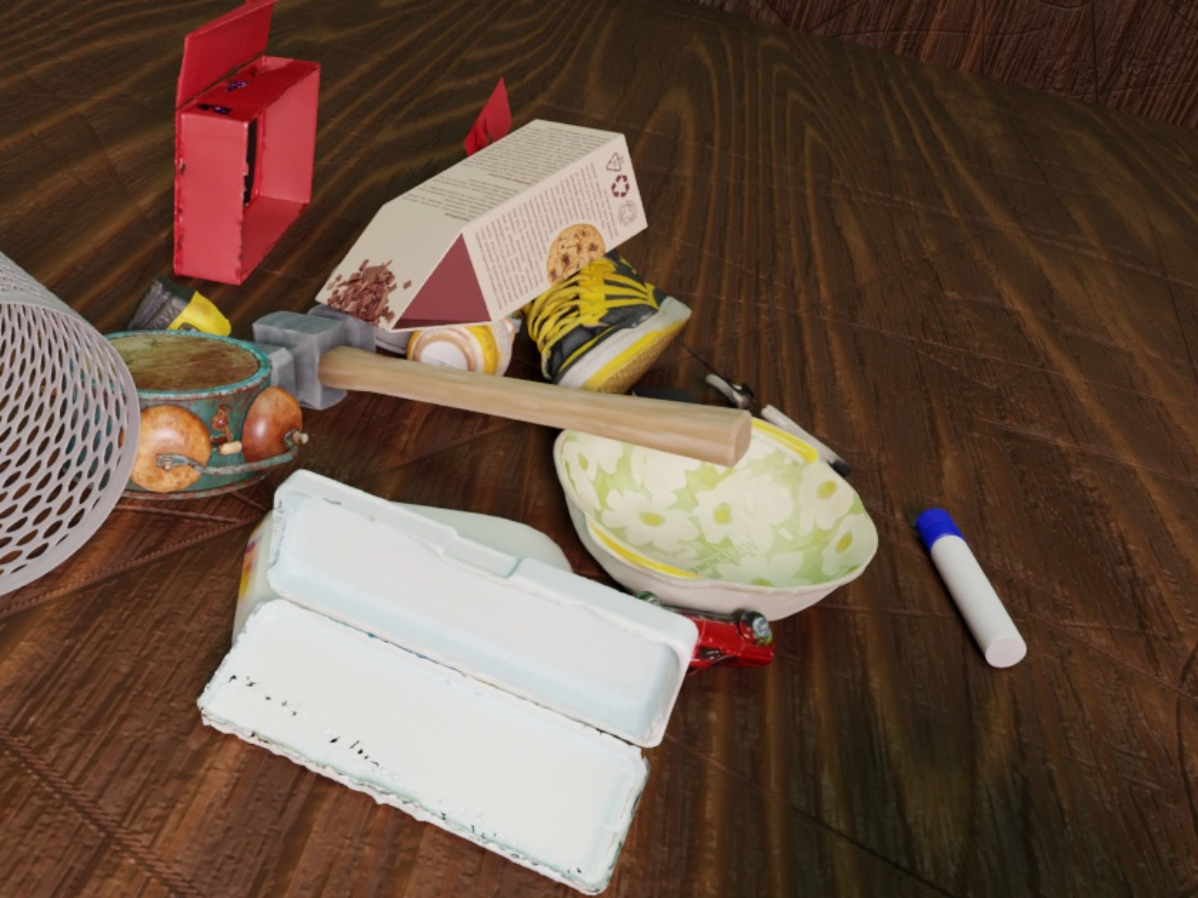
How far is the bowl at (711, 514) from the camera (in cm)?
76.8
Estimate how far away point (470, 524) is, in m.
0.674
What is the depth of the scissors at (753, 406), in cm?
91.3
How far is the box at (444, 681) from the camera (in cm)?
57.3
